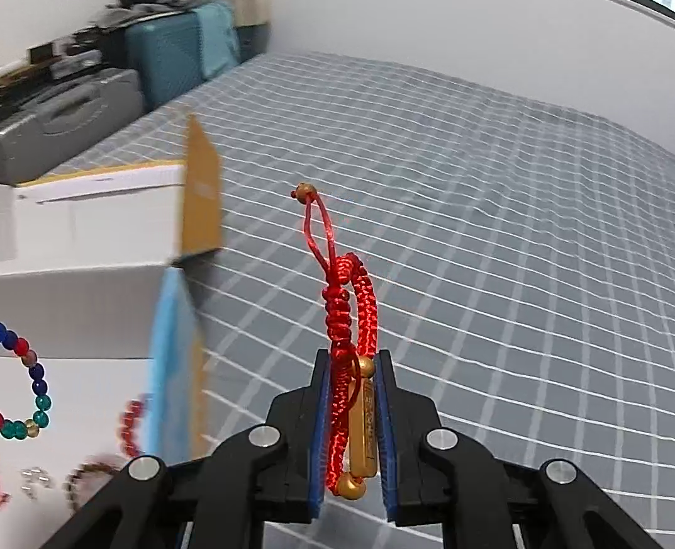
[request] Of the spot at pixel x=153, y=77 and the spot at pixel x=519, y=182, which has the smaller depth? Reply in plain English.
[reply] The spot at pixel x=519, y=182 sits closer.
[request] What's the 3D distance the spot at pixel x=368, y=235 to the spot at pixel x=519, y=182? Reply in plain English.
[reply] Roughly 364 mm.
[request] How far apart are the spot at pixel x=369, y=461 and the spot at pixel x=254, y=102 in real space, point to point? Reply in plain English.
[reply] Approximately 953 mm.
